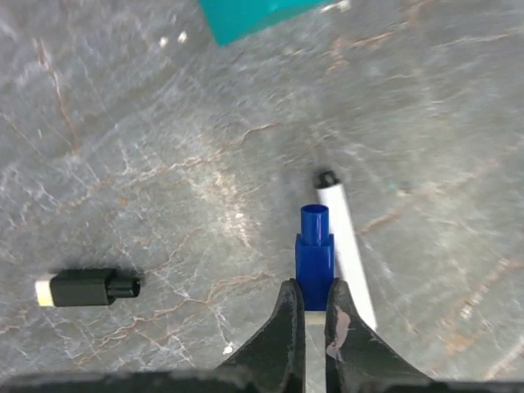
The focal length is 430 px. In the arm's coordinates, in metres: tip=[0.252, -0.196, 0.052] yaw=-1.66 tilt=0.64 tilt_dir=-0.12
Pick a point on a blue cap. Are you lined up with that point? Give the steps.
Blue cap: at (314, 261)
Spot straight below the gripper: (316, 259)
Offset right in the image ~ -0.001 m
Offset up in the image ~ 0.014 m
Image right, in the arm's axes = (cos(yaw), sin(yaw)) = (cos(-1.66), sin(-1.66)) = (-0.089, -0.996)
Image up, in the arm's axes = (-sin(yaw), cos(yaw)) = (0.996, -0.089)
Move = offset right * image right + offset up * image up = -0.001 * (-0.089, -0.996) + 0.014 * (0.996, -0.089) = (0.014, 0.000) m
Goal = tip + move = (0.252, -0.196) + (0.014, 0.000) = (0.266, -0.196) m
Length of the move = sqrt(0.014**2 + 0.000**2) = 0.014 m
Lined up (within 0.02 m)? 0.014 < 0.02, so yes
